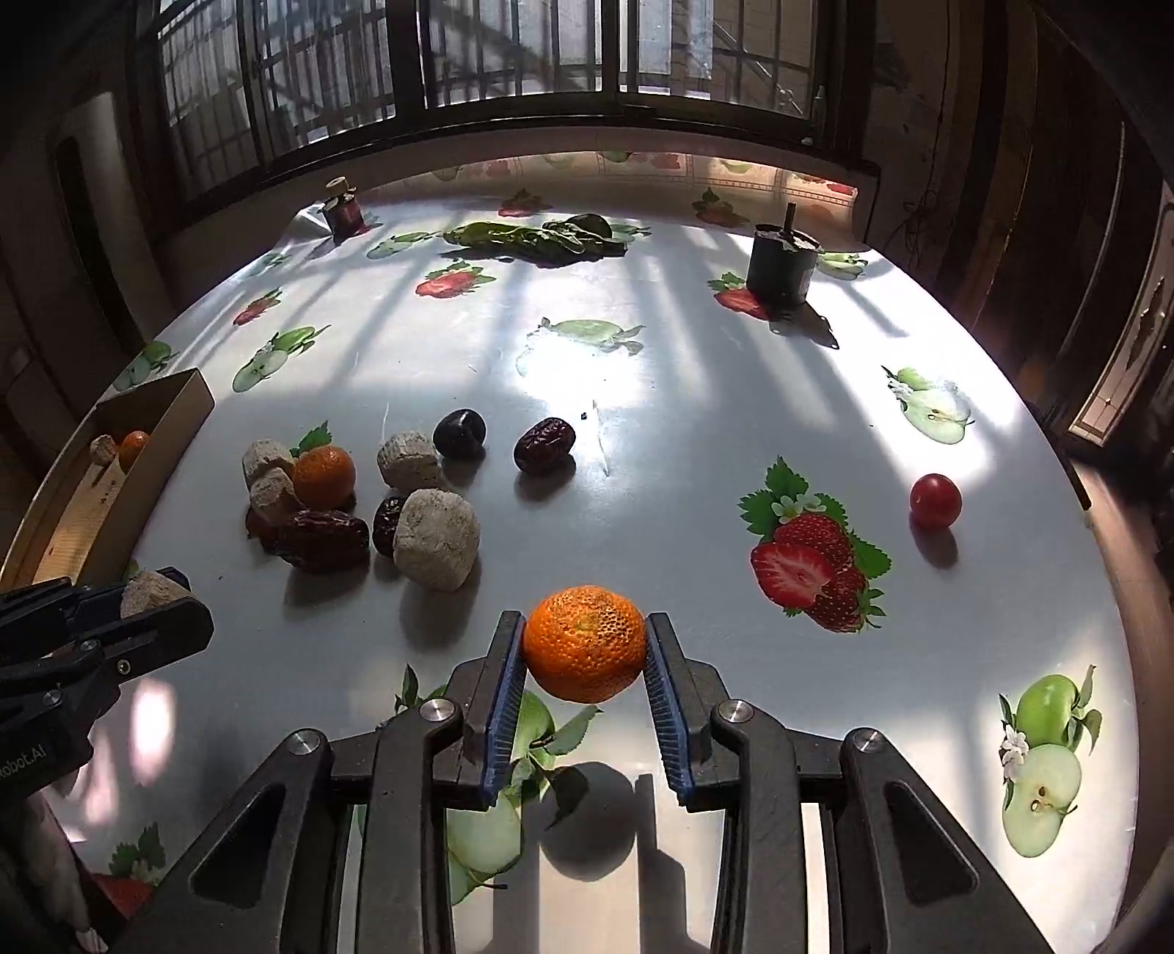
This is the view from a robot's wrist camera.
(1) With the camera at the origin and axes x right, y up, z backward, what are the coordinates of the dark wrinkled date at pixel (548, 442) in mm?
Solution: (-14, 30, -205)
